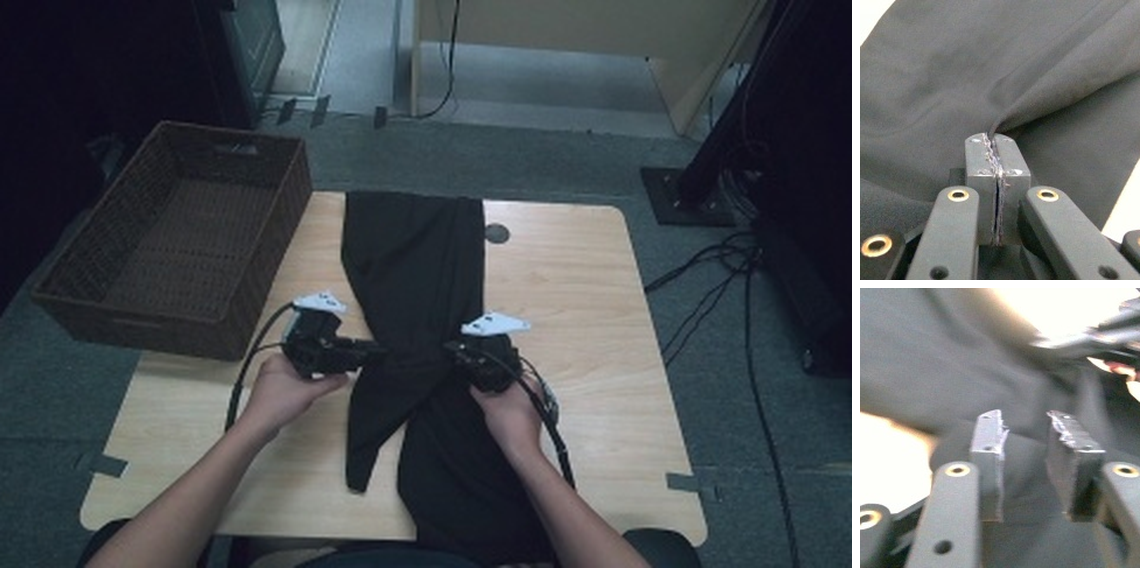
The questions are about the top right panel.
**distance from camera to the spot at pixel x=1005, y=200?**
approximately 8.1 centimetres

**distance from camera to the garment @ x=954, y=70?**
approximately 18.8 centimetres

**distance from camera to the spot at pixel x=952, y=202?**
approximately 6.9 centimetres

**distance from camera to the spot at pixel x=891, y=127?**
approximately 16.3 centimetres

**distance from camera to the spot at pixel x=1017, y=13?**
approximately 21.3 centimetres

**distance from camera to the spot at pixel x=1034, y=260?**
approximately 6.6 centimetres

